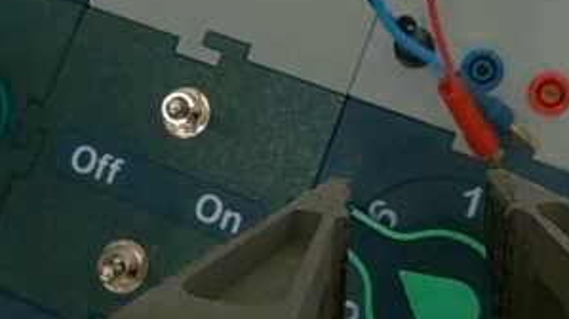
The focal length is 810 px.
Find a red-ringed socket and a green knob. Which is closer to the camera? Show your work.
Red-ringed socket: pixel (552, 93), depth ≈ 25.4 cm
Green knob: pixel (440, 304), depth ≈ 22.7 cm
Comparison: 22.7 < 25.4
Closer: green knob
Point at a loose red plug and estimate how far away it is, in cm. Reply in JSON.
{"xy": [470, 120], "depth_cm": 23.6}
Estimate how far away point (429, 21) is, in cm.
26.6
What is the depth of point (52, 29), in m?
0.284
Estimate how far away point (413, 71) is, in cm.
26.3
